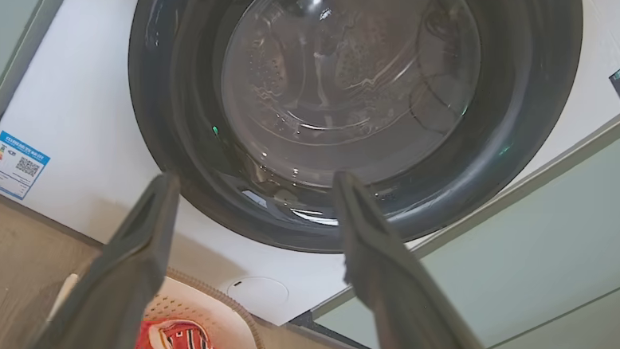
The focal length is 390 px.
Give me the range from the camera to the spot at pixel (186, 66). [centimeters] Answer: Maybe 42cm.
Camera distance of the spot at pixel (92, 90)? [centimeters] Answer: It's 45cm away.
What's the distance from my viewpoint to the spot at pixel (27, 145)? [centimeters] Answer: Its depth is about 50cm.
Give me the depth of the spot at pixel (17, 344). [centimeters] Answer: Estimated at 49cm.
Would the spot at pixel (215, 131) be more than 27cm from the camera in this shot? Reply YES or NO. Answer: YES
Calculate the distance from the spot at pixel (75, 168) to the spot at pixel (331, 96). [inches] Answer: Just about 15in.
